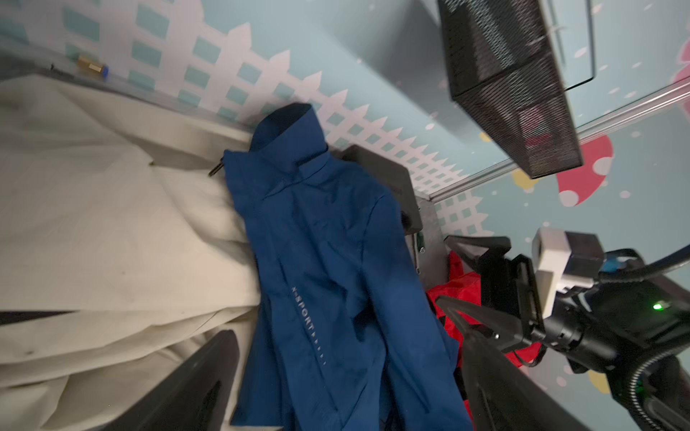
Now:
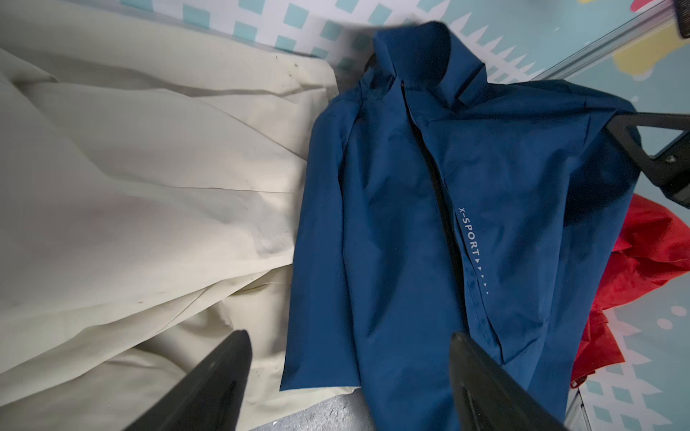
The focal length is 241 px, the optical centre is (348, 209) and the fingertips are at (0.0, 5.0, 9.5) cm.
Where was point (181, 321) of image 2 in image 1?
[198, 334]
